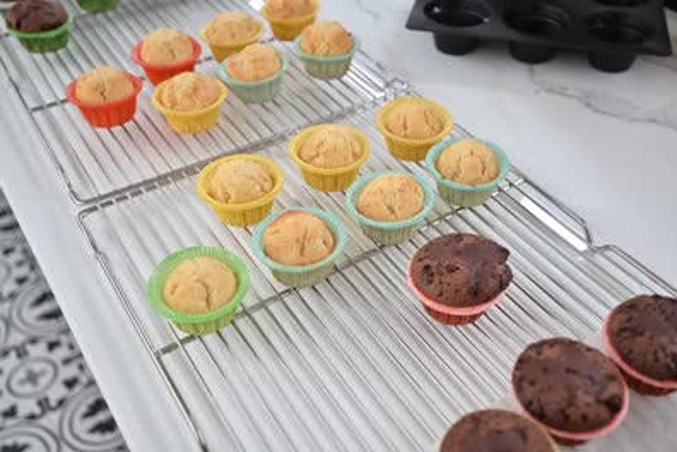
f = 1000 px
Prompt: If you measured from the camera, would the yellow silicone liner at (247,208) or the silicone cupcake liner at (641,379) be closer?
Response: the silicone cupcake liner

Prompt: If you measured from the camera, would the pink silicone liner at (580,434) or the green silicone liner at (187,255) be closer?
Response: the pink silicone liner

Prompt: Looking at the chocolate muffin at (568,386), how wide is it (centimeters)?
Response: about 6.8 cm

